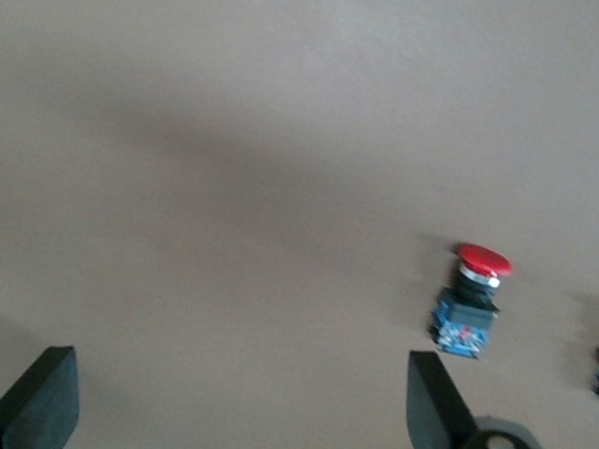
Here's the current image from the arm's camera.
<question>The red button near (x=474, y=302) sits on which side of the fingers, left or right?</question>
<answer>right</answer>
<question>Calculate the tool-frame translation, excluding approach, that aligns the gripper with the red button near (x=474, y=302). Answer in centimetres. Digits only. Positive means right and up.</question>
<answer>[15.2, -7.3]</answer>
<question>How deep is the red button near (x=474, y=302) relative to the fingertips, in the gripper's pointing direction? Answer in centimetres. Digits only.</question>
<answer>24.0</answer>
